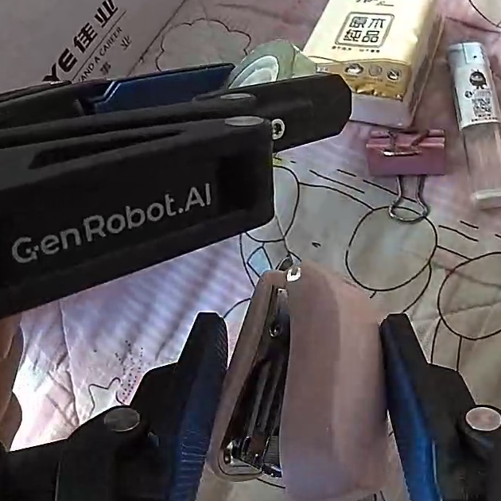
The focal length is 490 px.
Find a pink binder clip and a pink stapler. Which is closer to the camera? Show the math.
Pink binder clip: at (405, 162), depth ≈ 19.6 cm
Pink stapler: at (310, 377), depth ≈ 10.5 cm
Compare the depths: 10.5 < 19.6
Closer: pink stapler
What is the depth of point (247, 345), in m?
0.123
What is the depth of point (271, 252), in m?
0.201
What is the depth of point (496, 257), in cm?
17.4
